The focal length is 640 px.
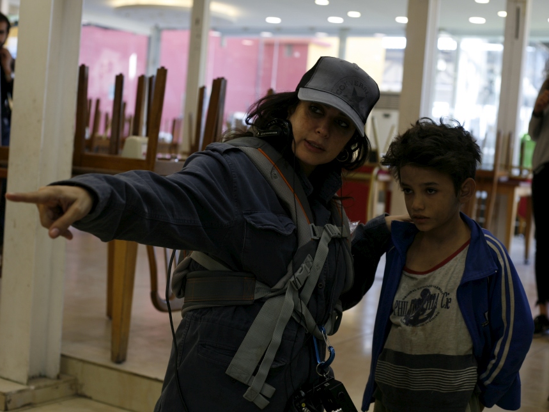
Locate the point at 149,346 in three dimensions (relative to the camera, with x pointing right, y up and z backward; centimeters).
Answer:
(-49, -54, -247)

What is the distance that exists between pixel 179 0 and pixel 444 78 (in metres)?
4.52

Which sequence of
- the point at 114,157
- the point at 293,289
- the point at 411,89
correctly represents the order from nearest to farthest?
1. the point at 293,289
2. the point at 114,157
3. the point at 411,89

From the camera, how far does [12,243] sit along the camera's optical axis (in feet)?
6.77

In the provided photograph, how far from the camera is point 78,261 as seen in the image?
405 centimetres

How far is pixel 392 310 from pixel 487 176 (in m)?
4.04

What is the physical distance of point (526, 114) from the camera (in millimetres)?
9623

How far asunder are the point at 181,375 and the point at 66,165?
119cm

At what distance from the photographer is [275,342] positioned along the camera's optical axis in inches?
42.4

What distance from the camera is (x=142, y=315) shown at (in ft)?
9.69

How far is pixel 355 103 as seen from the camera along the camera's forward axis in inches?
46.8

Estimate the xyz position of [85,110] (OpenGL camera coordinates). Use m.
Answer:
(-0.79, 0.39, -2.64)

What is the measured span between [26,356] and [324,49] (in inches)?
419

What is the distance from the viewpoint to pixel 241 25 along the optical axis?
11905mm

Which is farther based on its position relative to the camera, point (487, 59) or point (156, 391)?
point (487, 59)

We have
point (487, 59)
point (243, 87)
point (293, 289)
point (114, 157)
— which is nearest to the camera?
point (293, 289)

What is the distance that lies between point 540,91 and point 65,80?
2.20m

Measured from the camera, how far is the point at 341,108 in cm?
114

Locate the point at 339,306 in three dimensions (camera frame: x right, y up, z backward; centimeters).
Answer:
(13, -20, -124)

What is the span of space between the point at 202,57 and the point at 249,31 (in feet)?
17.0

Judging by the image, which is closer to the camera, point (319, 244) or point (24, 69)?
point (319, 244)

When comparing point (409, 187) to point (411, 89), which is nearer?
point (409, 187)

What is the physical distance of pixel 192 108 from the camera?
728 centimetres
